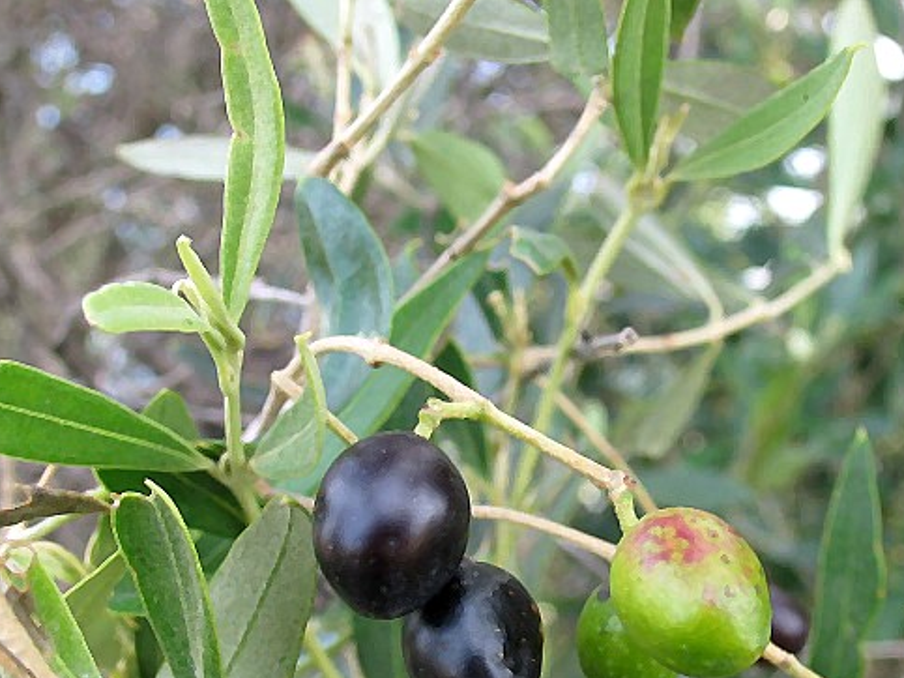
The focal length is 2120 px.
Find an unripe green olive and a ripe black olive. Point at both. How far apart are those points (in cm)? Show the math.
Unripe green olive: pixel (691, 592), depth ≈ 21.9 cm
Ripe black olive: pixel (390, 523), depth ≈ 21.4 cm
Gap across the image ≈ 3.2 cm
Depth gap = 21.9 - 21.4 = 0.5 cm
Distance = √(gap across the image² + depth gap²) = √(3.2² + 0.5²) = 3.2 cm
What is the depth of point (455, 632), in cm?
22.8
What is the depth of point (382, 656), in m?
0.310
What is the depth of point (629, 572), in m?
0.224
